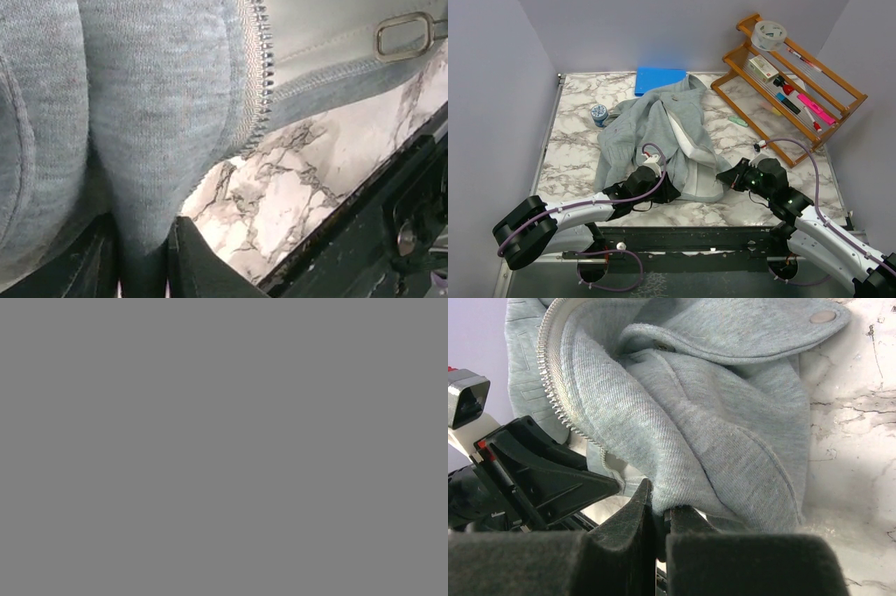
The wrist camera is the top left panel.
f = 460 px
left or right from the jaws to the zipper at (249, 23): right
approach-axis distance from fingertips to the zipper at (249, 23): 26 mm
